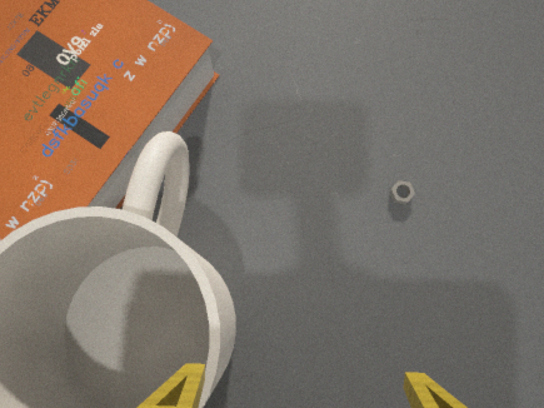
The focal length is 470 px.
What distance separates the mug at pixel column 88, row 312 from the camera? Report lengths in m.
It's 0.207 m away.
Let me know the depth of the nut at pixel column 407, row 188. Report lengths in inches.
Close to 8.8 in.
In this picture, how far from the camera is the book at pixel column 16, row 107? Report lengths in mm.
It's 197 mm away.
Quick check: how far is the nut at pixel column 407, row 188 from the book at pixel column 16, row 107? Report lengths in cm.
Around 17.4 cm, point to point.
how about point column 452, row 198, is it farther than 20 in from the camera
no
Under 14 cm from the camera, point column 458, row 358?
no
